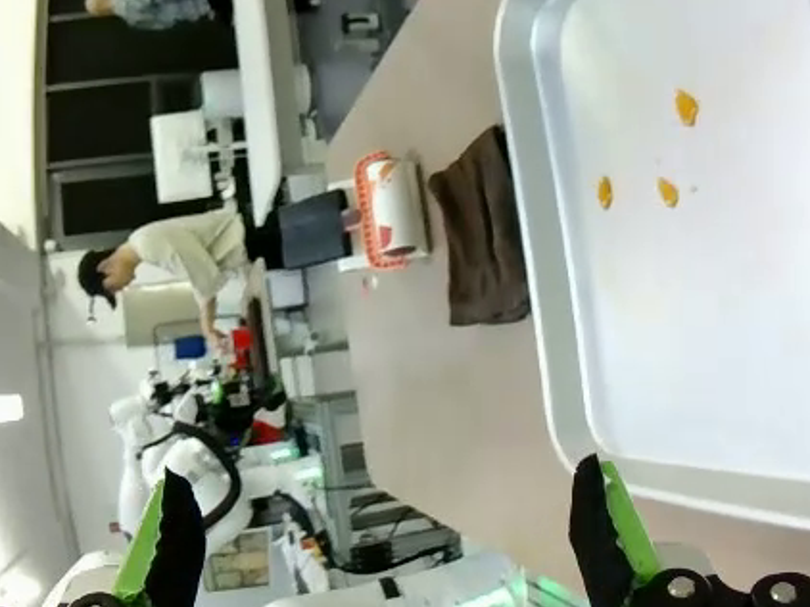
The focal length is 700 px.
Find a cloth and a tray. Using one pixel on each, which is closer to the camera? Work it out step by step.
Cloth: pixel (475, 193), depth ≈ 62.7 cm
Tray: pixel (716, 329), depth ≈ 35.1 cm
Compare the depths: 35.1 < 62.7
Answer: tray
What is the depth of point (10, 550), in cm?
357.8
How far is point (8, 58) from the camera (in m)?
5.026
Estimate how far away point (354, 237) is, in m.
0.829
